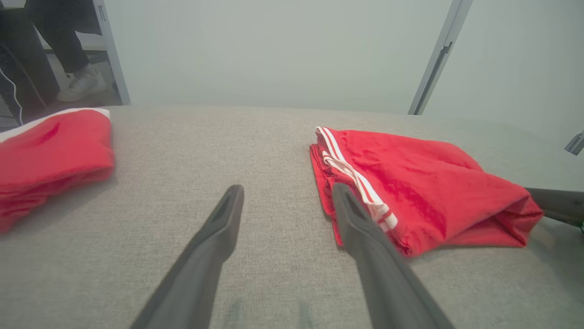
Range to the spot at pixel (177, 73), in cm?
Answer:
64.9 cm
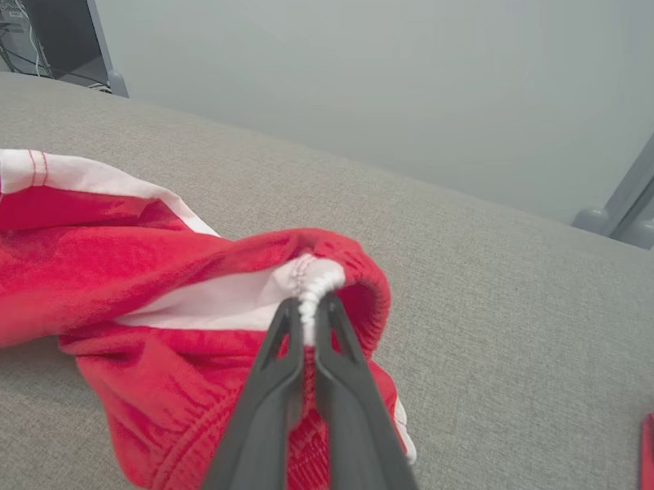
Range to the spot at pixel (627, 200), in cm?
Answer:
57.0 cm
